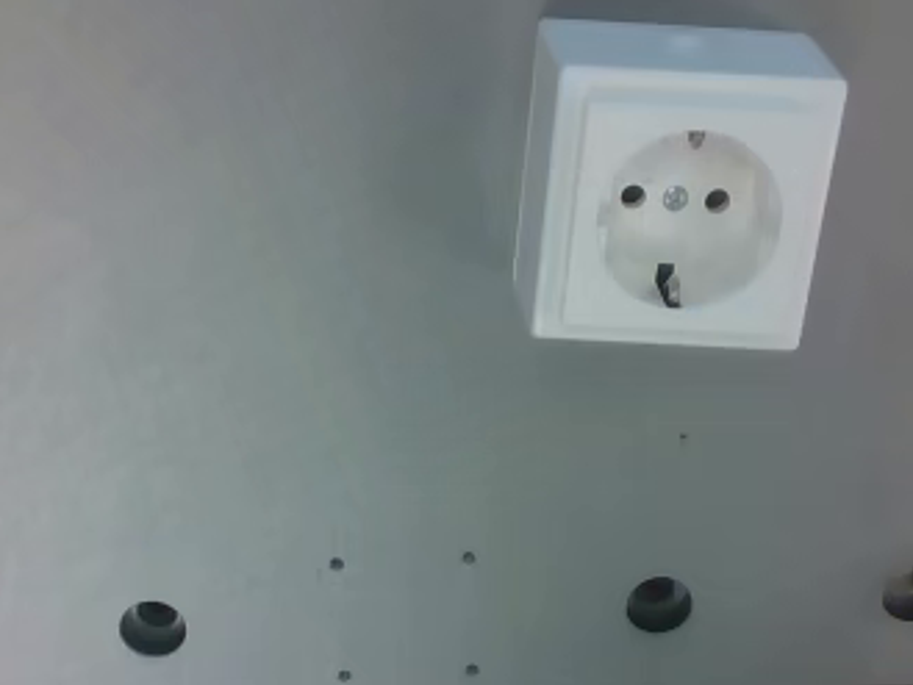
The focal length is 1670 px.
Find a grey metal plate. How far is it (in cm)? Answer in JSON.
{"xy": [12, 228], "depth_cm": 40.7}
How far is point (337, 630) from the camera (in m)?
0.459
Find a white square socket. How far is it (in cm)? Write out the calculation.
Location: (678, 140)
Edge pixels: (669, 343), (691, 27)
Span in pixels = sqrt((691 - 669)^2 + (343 - 27)^2) = 317 px
True span: about 6.9 cm
Distance = focal length * true span / span in pixels = 1670 * 6.9 / 317 = 36.4 cm
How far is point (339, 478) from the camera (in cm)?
43.8
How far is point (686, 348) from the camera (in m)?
0.422
